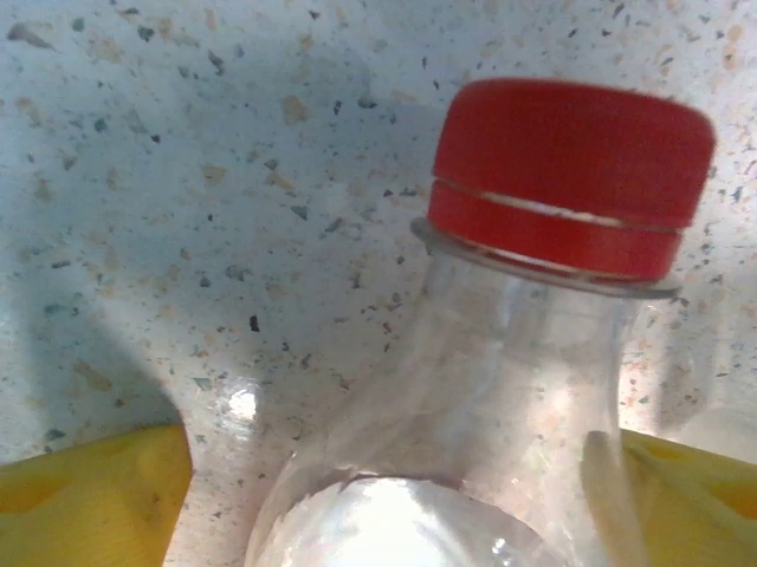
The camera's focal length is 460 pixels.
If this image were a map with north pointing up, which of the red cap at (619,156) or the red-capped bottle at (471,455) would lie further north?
the red cap
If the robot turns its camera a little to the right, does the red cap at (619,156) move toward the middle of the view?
yes
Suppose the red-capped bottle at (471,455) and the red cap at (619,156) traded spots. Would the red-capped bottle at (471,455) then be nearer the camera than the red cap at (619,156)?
yes
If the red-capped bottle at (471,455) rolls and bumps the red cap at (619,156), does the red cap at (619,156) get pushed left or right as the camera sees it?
right
